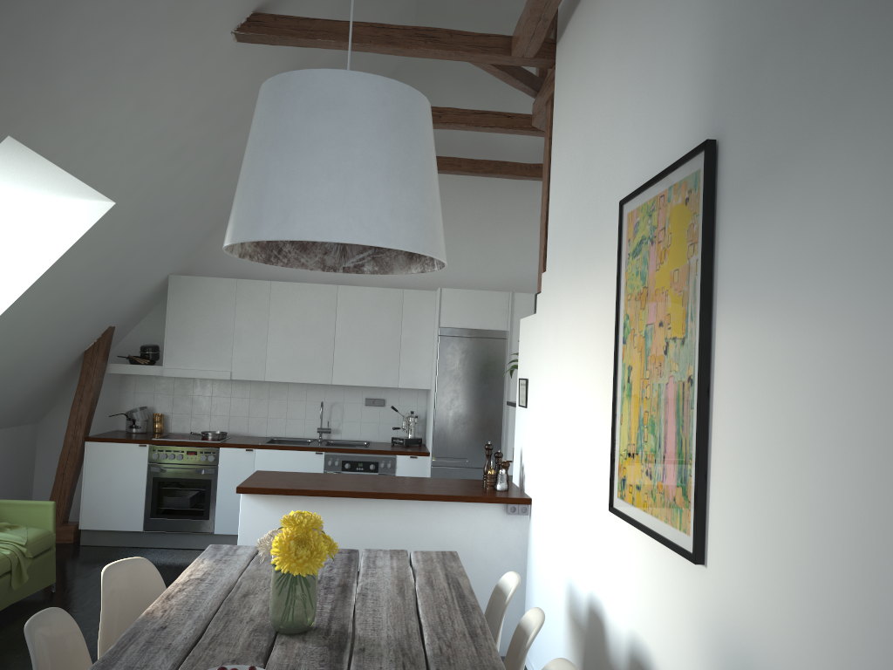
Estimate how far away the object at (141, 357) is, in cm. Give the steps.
Opposite edges: (116, 357), (159, 358)
Actual size ~ 39.2 cm
Size in pixels = sqrt((159 - 116)**2 + (358 - 357)**2) = 43 px
Focal length ~ 770 px
Distance from the camera = focal length * actual size / size in pixels = 770 * 39.2 / 43 = 702.0 cm
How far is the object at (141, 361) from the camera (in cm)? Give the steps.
Opposite edges: (127, 359), (155, 363)
Actual size ~ 26.4 cm
Size in pixels = sqrt((155 - 127)**2 + (363 - 359)**2) = 28 px
Distance from the camera = focal length * actual size / size in pixels = 770 * 26.4 / 28 = 726.0 cm
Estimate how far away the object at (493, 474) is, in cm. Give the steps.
Opposite edges: (500, 456), (491, 489)
Actual size ~ 21.3 cm
Size in pixels = sqrt((500 - 491)**2 + (489 - 456)**2) = 34 px
Distance from the camera = focal length * actual size / size in pixels = 770 * 21.3 / 34 = 482.4 cm
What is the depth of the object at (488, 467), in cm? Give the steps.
Opposite edges: (490, 441), (487, 488)
Actual size ~ 29.5 cm
Size in pixels = sqrt((490 - 487)**2 + (488 - 441)**2) = 47 px
Distance from the camera = focal length * actual size / size in pixels = 770 * 29.5 / 47 = 483.3 cm
